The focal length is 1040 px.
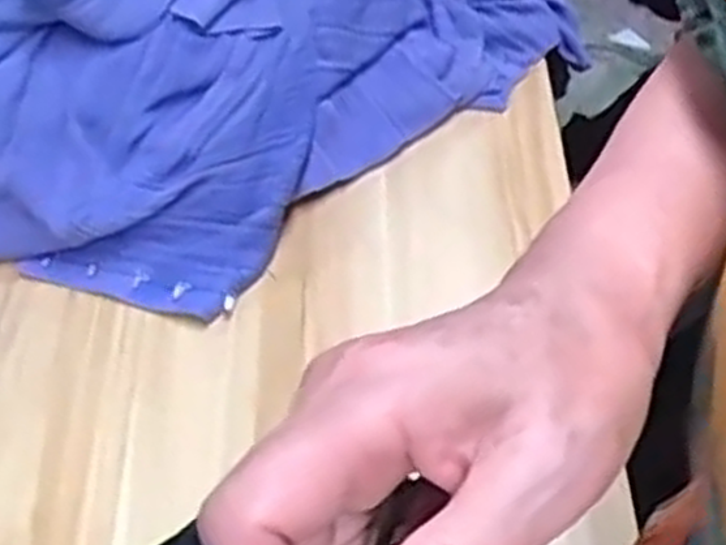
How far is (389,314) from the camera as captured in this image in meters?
0.739

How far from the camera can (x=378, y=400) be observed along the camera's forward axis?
201mm

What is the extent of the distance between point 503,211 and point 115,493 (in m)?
0.353

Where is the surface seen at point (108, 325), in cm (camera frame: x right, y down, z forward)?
(-17.8, 3.7, 72.2)

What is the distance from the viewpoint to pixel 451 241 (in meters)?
0.773

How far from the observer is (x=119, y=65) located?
0.744m

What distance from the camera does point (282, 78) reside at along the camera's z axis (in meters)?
0.779

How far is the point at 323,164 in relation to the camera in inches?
30.67

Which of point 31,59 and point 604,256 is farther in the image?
point 31,59

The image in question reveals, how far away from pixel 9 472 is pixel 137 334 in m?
0.126

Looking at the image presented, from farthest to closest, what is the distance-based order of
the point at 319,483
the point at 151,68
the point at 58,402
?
1. the point at 151,68
2. the point at 58,402
3. the point at 319,483

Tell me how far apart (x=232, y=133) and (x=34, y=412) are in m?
0.242

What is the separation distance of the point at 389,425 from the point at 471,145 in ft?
2.112

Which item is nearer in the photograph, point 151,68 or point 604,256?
point 604,256

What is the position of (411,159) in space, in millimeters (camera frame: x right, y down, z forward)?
(37, -87, 814)

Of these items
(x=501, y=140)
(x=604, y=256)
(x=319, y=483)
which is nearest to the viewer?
(x=319, y=483)

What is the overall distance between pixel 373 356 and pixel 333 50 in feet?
2.036

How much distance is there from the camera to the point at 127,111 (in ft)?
2.439

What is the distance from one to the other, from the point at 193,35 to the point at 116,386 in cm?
26.3

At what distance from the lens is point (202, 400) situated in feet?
2.215

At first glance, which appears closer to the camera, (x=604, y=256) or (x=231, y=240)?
(x=604, y=256)

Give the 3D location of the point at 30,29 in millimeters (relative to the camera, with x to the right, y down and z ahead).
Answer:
(-241, -175, 758)

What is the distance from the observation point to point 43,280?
751 millimetres
